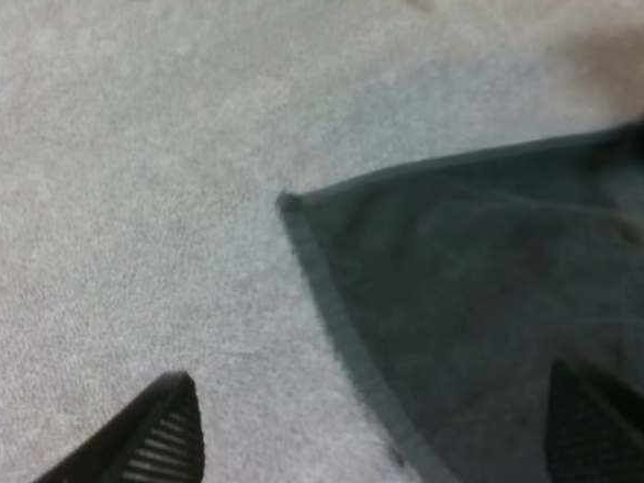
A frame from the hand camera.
Is it pixel (246, 298) or pixel (560, 160) that's closer to the camera?
pixel (246, 298)
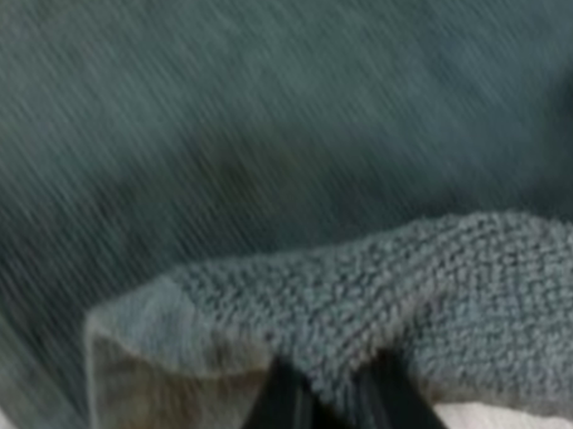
Is it pixel (25, 201) or pixel (495, 63) that's closer to the camera?
pixel (25, 201)
